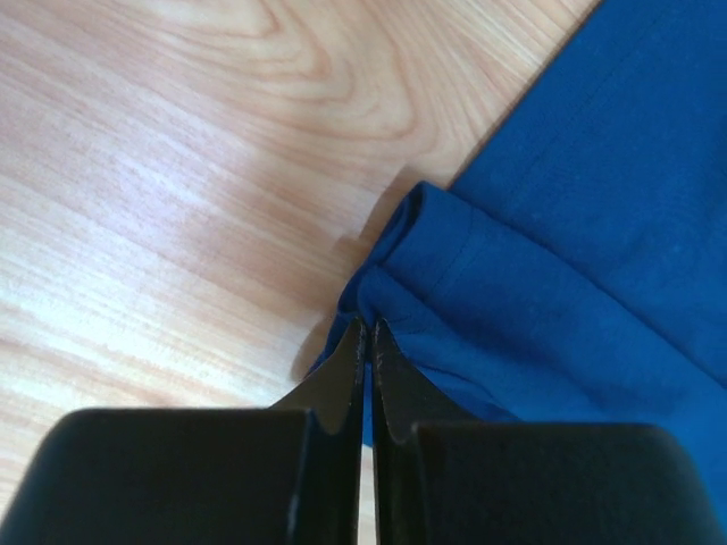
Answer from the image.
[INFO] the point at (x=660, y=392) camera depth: 201 millimeters
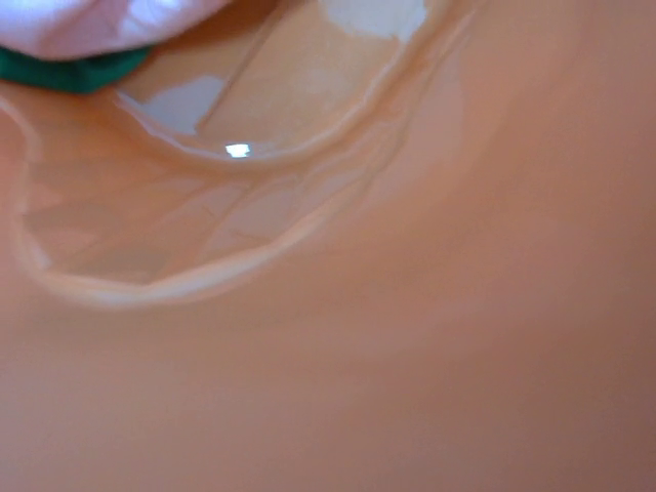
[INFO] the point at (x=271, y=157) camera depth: 179 millimeters
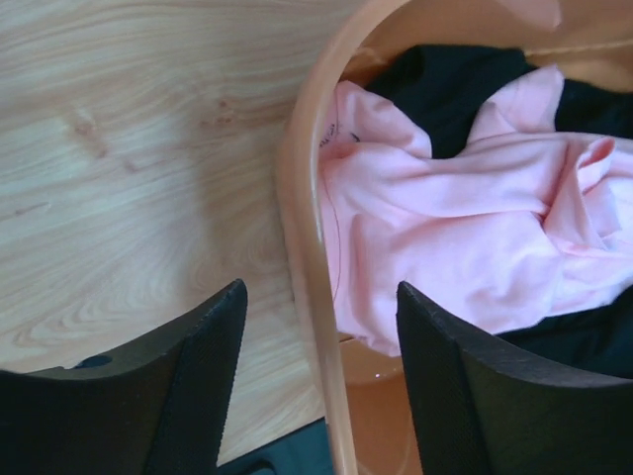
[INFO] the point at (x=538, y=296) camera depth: 225 millimeters
